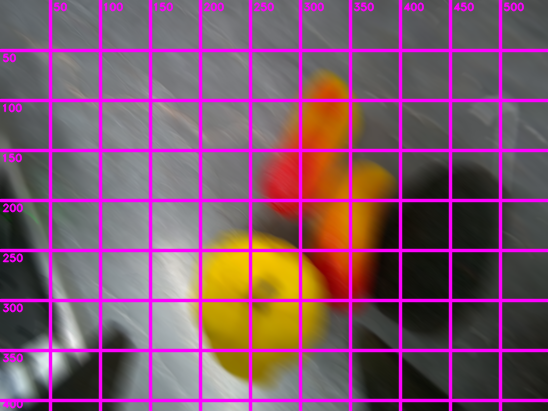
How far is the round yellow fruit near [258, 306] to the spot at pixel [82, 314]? 14.9cm
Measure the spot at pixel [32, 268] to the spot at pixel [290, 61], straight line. 23.9cm
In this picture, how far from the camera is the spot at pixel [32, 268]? 14.9cm
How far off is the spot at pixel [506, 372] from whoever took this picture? 16.3cm
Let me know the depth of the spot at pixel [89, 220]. 16.0cm
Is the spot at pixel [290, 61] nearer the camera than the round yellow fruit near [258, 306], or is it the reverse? the round yellow fruit near [258, 306]
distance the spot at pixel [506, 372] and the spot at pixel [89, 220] 29.6cm
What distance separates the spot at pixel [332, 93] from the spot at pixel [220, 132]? 8.0cm
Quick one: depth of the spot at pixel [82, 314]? 15.5cm
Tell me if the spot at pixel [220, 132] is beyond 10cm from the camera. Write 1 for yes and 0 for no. 1
